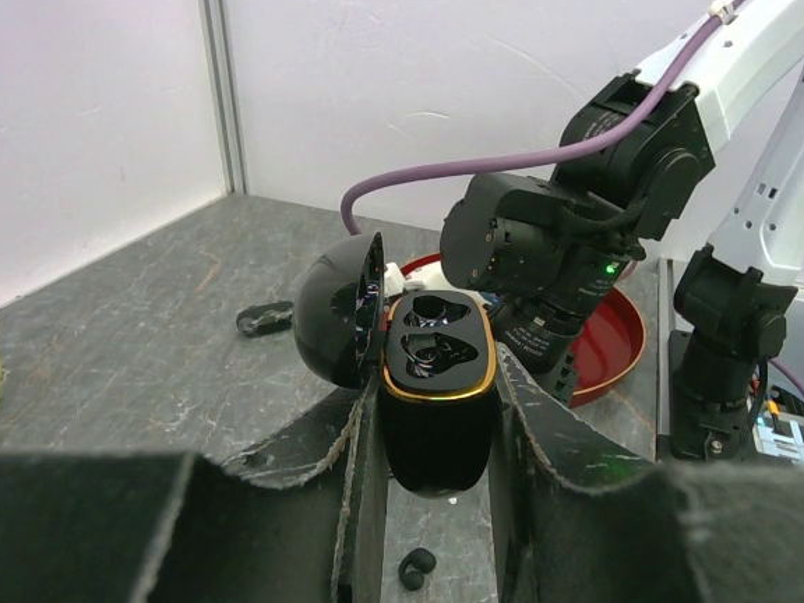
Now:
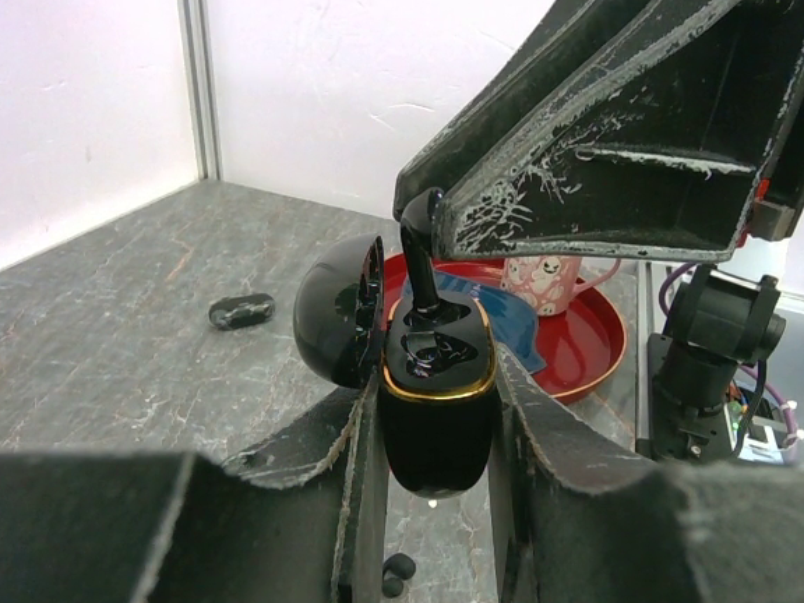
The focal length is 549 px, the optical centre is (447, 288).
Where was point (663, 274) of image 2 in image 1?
[681, 270]
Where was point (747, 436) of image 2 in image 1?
[771, 430]
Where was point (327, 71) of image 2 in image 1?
[345, 84]
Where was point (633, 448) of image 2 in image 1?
[653, 444]
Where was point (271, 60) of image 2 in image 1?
[291, 76]
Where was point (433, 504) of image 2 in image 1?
[453, 501]
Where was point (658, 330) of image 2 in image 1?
[678, 326]
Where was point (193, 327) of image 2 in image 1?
[222, 335]
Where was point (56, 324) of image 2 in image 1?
[95, 335]
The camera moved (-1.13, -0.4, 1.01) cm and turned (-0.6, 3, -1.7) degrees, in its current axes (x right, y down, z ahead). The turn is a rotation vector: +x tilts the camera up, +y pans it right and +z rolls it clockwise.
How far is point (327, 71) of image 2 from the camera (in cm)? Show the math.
Same point in image 1: (345, 84)
Lens distortion: small
With the camera's turn undone = (345, 84) rotated by (0.6, -3, 1.7) degrees = (321, 72)
Disparity in x = 321 − 327 = -6 px, too small to triangulate
Depth ≈ 81.1 cm
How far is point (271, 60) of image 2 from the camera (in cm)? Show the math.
Same point in image 1: (291, 76)
Lens distortion: small
With the camera's turn undone = (291, 76) rotated by (0.6, -3, 1.7) degrees = (265, 61)
Disparity in x = 265 − 271 = -6 px, too small to triangulate
Depth ≈ 82.9 cm
